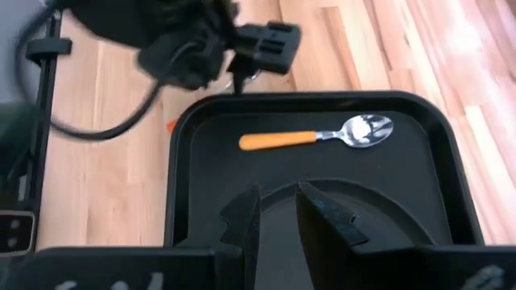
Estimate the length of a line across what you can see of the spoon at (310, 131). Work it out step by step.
Actual size ≈ 18.7 cm
Endpoints: (249, 133), (391, 130)
Apparent size = √((391 − 249)² + (133 − 130)²) = 142 px
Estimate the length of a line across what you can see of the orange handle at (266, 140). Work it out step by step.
Actual size ≈ 9.7 cm
Endpoints: (239, 142), (315, 139)
Apparent size = √((315 − 239)² + (142 − 139)²) = 76 px
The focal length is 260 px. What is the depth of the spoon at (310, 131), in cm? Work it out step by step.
Distance from the camera = focal length × actual size ÷ apparent size = 260 × 18.7 ÷ 142 = 34.2 cm
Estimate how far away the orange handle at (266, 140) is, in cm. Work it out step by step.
Distance from the camera = focal length × actual size ÷ apparent size = 260 × 9.7 ÷ 76 = 33.2 cm
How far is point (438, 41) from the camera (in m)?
0.398
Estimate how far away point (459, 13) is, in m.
0.415
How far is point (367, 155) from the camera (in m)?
0.338
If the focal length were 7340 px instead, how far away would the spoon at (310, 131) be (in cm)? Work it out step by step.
Distance from the camera = focal length × actual size ÷ apparent size = 7340 × 18.7 ÷ 142 = 966.6 cm
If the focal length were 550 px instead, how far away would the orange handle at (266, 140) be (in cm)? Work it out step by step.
Distance from the camera = focal length × actual size ÷ apparent size = 550 × 9.7 ÷ 76 = 70.2 cm
